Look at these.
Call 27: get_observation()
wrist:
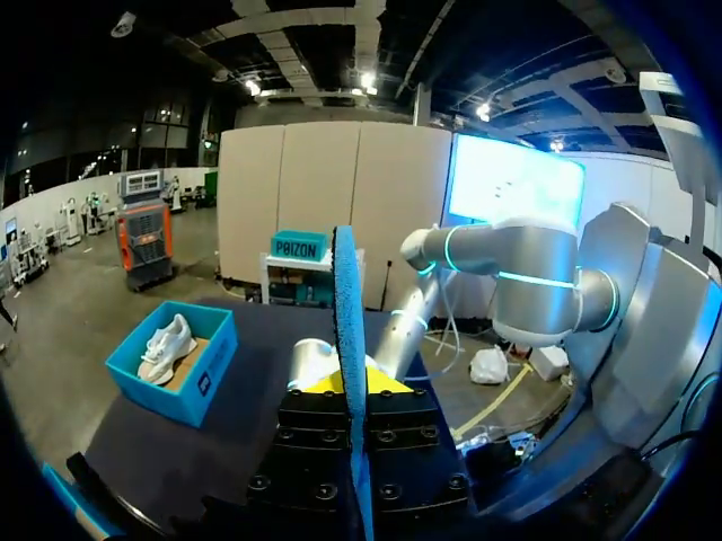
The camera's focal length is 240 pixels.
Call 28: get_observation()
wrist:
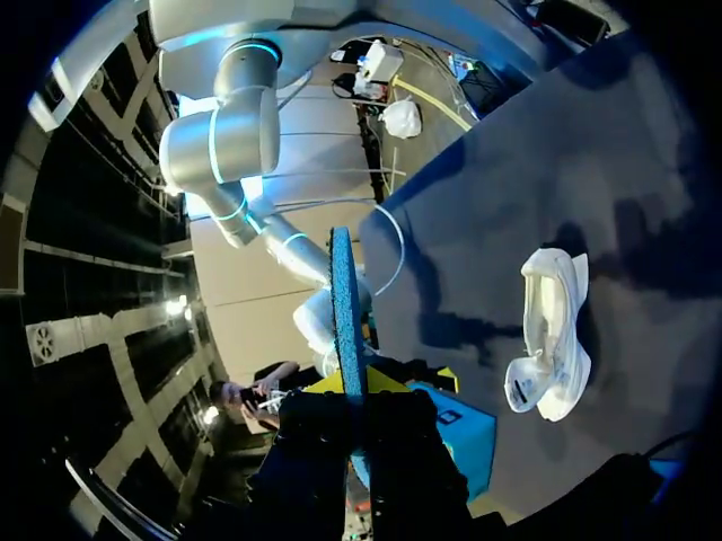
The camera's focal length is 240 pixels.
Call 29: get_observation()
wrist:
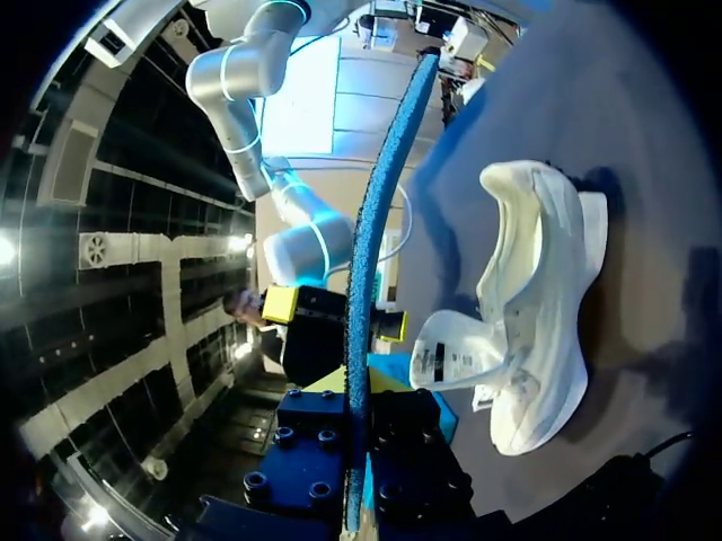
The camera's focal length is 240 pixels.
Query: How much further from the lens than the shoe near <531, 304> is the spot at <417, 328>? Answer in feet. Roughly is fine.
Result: The depth gap between the shoe near <531, 304> and the farther spot at <417, 328> is 2 feet.
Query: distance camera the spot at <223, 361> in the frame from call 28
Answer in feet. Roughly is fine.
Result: The camera's distance to the spot at <223, 361> in the frame from call 28 comes out to 7 feet.
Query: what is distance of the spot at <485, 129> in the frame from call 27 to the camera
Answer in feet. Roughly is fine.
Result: The spot at <485, 129> in the frame from call 27 lies at roughly 16 feet from the camera.
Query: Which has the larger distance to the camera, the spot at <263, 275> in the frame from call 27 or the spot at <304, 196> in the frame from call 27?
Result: Comparing the spot at <263, 275> in the frame from call 27 with the spot at <304, 196> in the frame from call 27, the object at greater depth is the spot at <304, 196> in the frame from call 27.
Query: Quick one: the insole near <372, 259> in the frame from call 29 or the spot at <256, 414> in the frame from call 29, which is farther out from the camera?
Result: Comparing how far the spot at <256, 414> in the frame from call 29 and the insole near <372, 259> in the frame from call 29 are from the camera, the farther is the spot at <256, 414> in the frame from call 29.
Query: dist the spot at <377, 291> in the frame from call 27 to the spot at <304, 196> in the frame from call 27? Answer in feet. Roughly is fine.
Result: The direct distance between the spot at <377, 291> in the frame from call 27 and the spot at <304, 196> in the frame from call 27 works out to 4 feet.
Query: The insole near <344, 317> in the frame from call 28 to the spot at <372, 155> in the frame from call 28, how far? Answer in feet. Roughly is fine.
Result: The insole near <344, 317> in the frame from call 28 and the spot at <372, 155> in the frame from call 28 are 9 feet apart.
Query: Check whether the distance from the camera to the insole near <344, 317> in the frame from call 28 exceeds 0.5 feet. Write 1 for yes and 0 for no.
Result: 0
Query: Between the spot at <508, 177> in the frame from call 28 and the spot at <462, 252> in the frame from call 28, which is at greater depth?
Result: Between the spot at <508, 177> in the frame from call 28 and the spot at <462, 252> in the frame from call 28, the object deeper in the scene is the spot at <462, 252> in the frame from call 28.
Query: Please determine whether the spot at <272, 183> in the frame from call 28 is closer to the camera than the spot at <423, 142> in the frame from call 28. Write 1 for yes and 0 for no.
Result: 0
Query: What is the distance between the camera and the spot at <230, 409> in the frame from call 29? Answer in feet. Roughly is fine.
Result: The z-distance from the camera to the spot at <230, 409> in the frame from call 29 is 17 feet.
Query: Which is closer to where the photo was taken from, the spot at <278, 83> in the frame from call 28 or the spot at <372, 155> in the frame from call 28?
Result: Checking the spot at <278, 83> in the frame from call 28 against the spot at <372, 155> in the frame from call 28, the one with less depth is the spot at <278, 83> in the frame from call 28.
